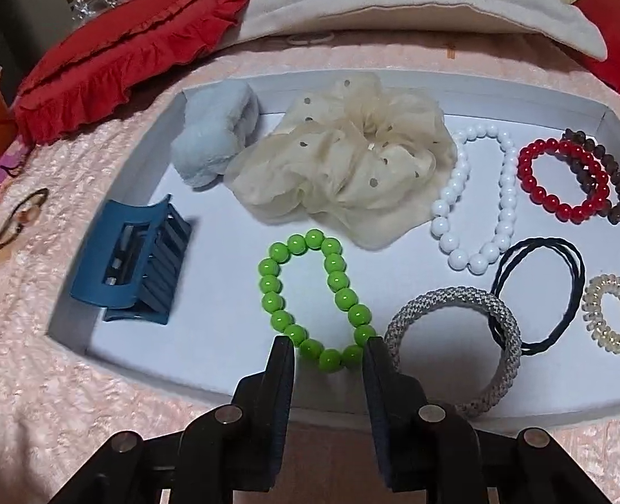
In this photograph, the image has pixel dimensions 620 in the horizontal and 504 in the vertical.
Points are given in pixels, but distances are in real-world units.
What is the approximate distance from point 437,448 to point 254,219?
153 mm

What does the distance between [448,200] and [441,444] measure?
139 millimetres

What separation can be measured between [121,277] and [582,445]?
0.775ft

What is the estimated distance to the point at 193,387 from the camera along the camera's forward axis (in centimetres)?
14.4

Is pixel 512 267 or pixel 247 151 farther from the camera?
pixel 247 151

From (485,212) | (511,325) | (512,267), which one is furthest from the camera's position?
(485,212)

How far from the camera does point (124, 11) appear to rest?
313 mm

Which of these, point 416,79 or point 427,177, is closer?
point 427,177

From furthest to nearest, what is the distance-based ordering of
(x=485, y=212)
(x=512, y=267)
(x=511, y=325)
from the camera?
1. (x=485, y=212)
2. (x=512, y=267)
3. (x=511, y=325)

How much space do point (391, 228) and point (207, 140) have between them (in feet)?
0.377

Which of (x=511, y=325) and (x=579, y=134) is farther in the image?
(x=579, y=134)

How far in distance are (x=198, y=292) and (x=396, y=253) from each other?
10.2cm

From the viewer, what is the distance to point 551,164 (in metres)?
0.184

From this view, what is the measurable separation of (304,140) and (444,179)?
0.263 ft

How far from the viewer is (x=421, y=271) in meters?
0.158

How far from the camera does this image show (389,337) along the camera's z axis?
0.459 feet

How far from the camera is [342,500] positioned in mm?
109

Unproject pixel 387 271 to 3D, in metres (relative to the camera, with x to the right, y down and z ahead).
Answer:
(0.036, 0.009, 0.161)

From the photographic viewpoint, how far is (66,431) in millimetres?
136

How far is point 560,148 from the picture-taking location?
0.184 metres

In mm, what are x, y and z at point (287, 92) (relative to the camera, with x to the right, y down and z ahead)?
(-17, -112, 226)

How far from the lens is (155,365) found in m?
0.153

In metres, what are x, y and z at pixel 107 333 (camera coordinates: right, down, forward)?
(-0.114, 0.045, 0.167)
